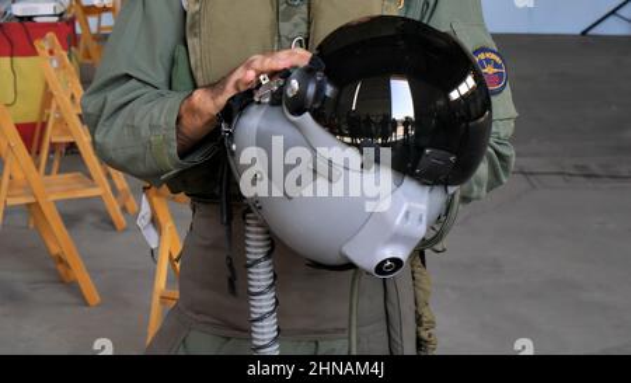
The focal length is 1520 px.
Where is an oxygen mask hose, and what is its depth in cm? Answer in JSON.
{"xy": [261, 286], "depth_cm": 213.0}
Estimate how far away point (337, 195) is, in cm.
189.4
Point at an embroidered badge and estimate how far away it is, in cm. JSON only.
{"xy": [492, 69], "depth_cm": 226.5}
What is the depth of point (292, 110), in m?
1.901
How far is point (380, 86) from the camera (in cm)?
188.3
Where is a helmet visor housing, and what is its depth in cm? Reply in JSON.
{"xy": [407, 97], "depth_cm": 187.9}
